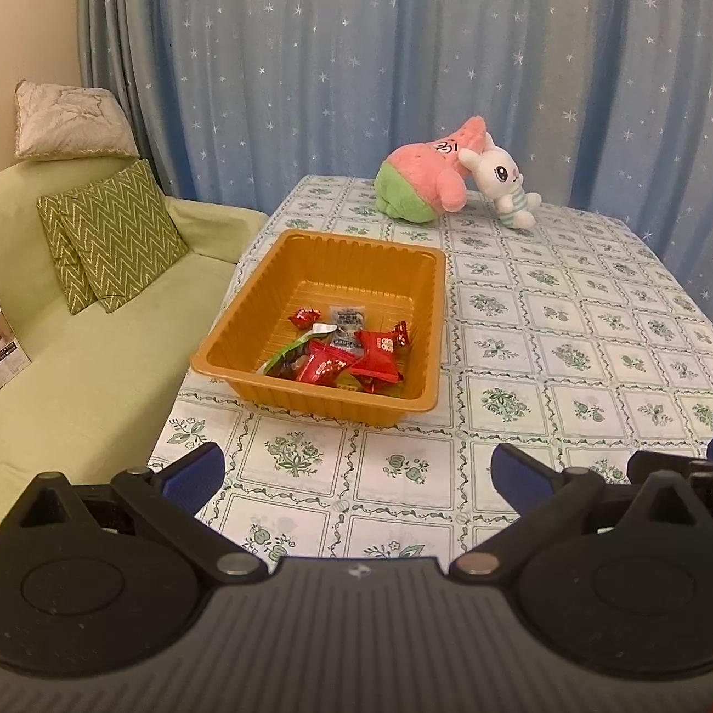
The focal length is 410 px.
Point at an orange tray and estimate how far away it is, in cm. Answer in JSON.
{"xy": [316, 271], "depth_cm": 54.8}
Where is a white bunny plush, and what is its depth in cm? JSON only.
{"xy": [499, 179], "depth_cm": 65.9}
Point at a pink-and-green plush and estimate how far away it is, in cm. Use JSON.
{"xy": [419, 181], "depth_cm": 64.5}
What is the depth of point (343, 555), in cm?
29.1
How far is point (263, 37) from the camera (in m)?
0.89
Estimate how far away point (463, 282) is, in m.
0.58
